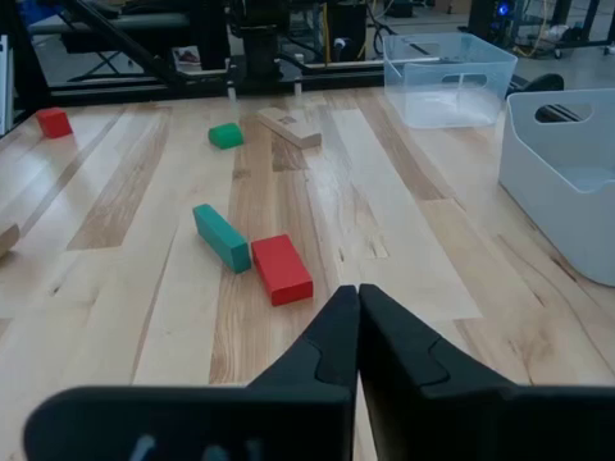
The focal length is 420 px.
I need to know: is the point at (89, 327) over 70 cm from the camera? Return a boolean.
False
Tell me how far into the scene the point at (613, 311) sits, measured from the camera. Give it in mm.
267 mm.
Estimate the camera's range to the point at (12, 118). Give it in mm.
598 mm.
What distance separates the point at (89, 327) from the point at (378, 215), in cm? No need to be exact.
25 cm.
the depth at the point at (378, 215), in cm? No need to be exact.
37 cm.
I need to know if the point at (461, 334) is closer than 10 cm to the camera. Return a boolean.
False
